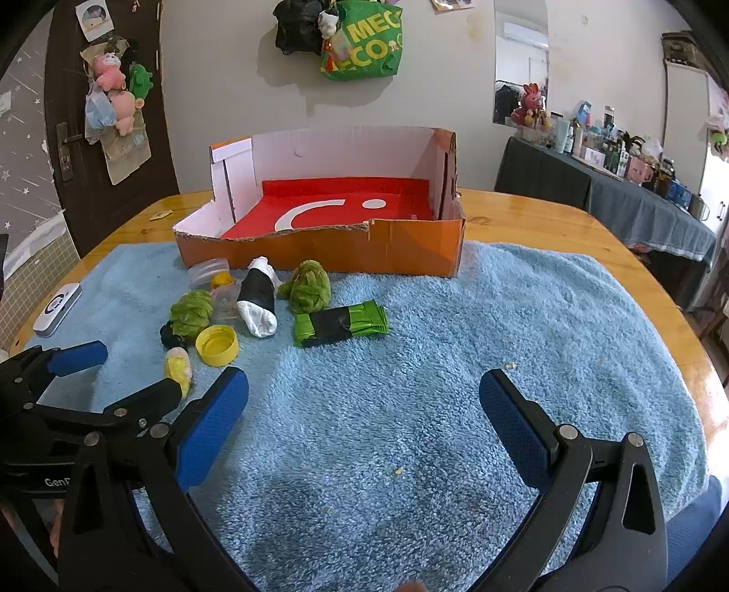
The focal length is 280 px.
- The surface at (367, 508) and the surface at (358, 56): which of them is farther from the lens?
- The surface at (358, 56), it's more distant.
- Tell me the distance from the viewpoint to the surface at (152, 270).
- About 26.9cm.
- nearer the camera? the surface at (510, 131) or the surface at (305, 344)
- The surface at (305, 344) is in front.
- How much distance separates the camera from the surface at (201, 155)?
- Roughly 126.7cm from the viewpoint.
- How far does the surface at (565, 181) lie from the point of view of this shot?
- I'd say 68.4cm.
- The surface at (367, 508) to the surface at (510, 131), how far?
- They're about 149.4cm apart.
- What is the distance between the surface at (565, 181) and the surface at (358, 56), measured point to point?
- Around 90.5cm, point to point.
